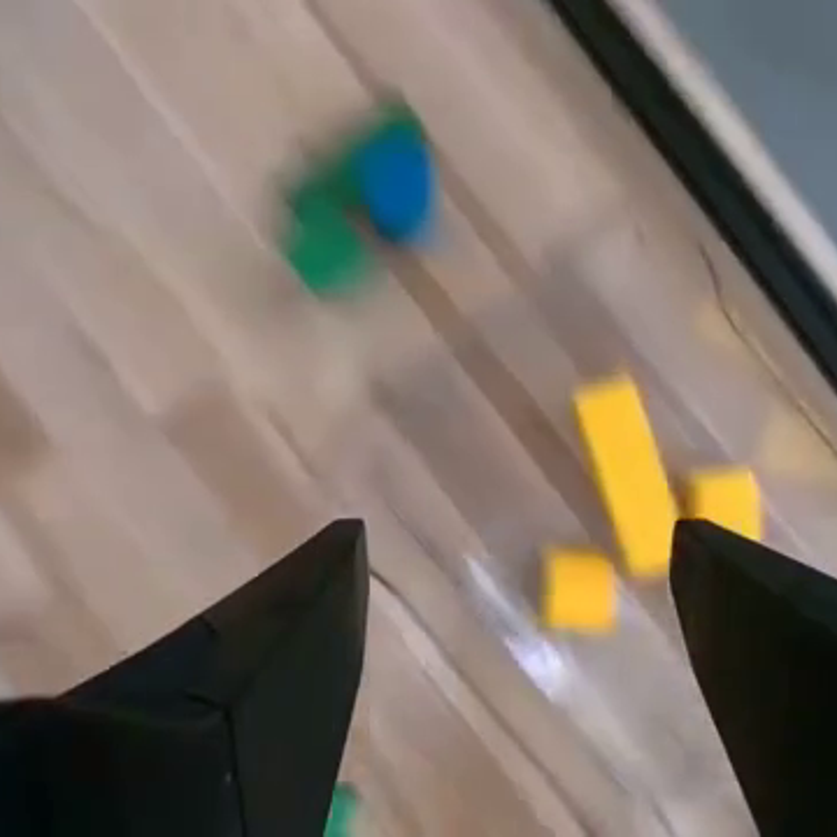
Question: Starting from the middle of the photo, should the arm slide left or right to touch the yellow bar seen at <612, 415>?
Answer: right

Question: For the yellow bar to be kept by the crop, which half of the frame should be trimmed off, left or right?
Answer: left

Question: Using top-left origin pixel coordinates, which of the yellow bar or the yellow half-round block seen at <575, 568> has the minimum vertical coordinate?
Answer: the yellow bar

